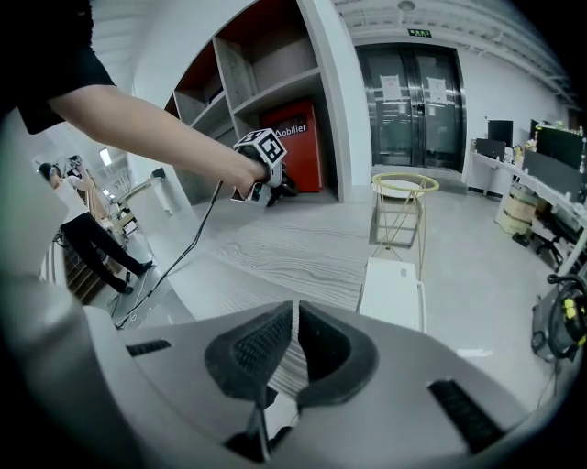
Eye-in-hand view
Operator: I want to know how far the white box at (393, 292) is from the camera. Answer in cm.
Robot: Somewhere near 52.5 centimetres.
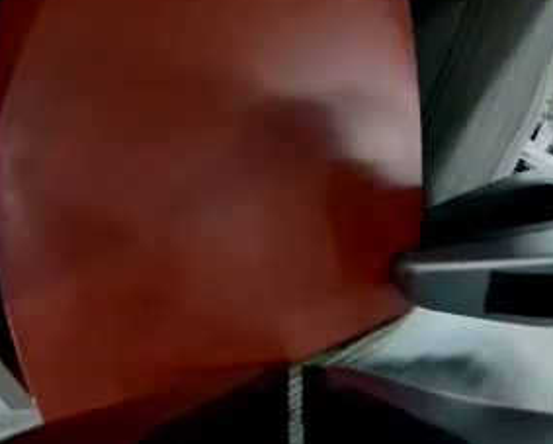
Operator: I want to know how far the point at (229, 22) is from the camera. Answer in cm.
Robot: Somewhere near 8.8 centimetres.
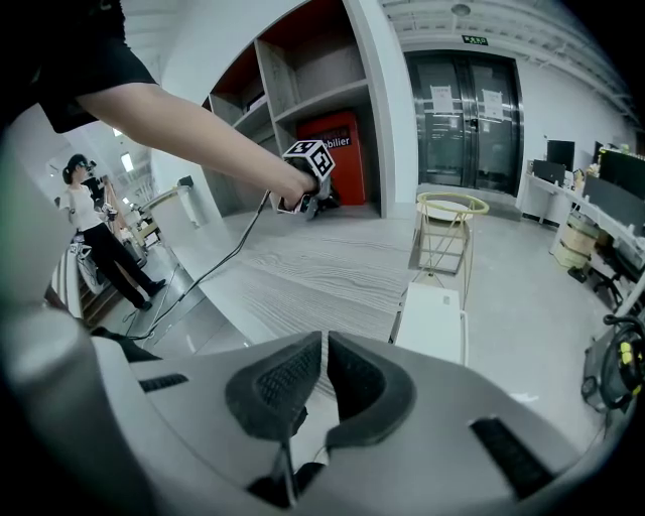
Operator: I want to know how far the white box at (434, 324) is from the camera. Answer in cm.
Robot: Somewhere near 52.2 centimetres.
